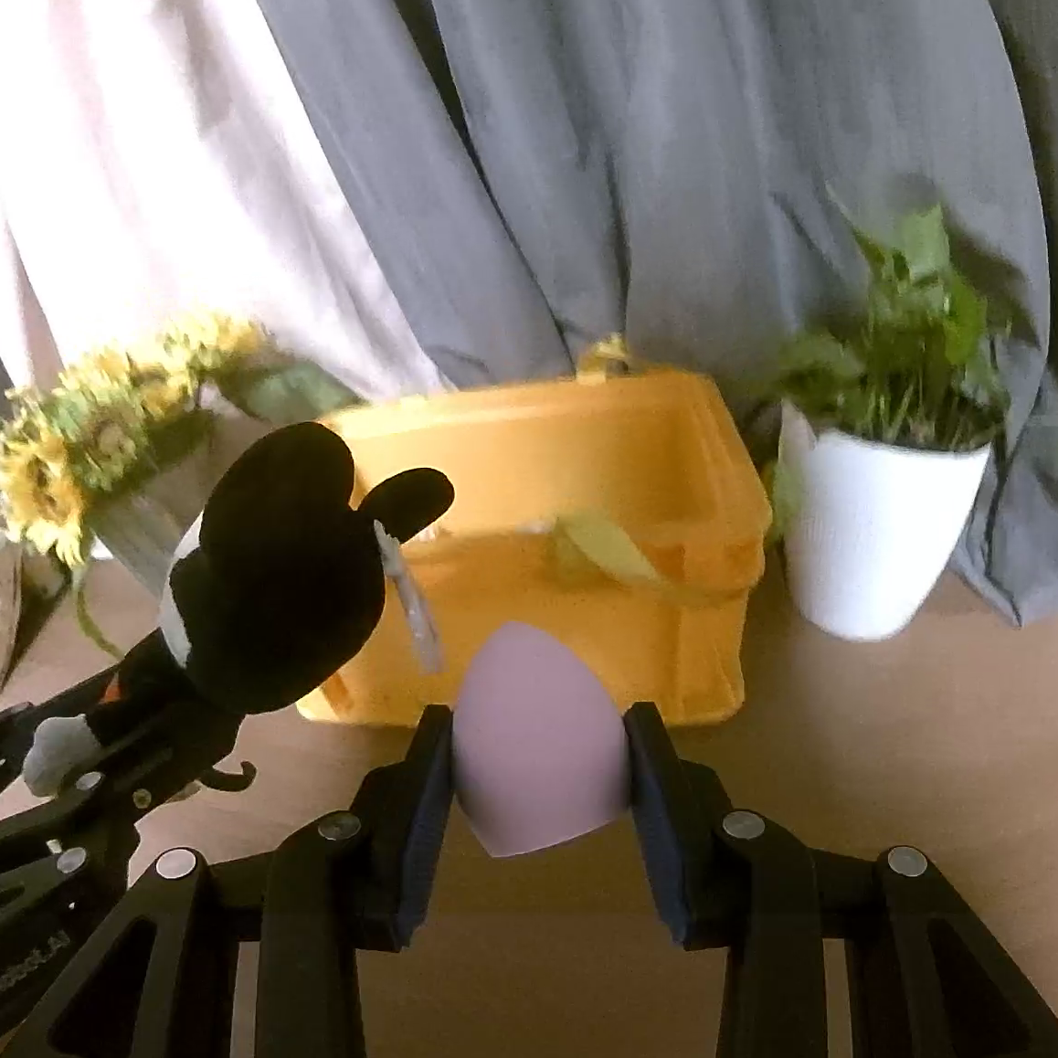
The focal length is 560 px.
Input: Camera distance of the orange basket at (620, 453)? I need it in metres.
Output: 0.395
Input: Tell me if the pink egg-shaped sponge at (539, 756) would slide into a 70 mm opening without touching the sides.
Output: yes
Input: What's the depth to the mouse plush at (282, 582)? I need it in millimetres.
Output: 109
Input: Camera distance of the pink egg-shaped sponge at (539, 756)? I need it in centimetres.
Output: 9.7
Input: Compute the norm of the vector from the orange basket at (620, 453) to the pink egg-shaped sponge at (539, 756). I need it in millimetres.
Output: 325
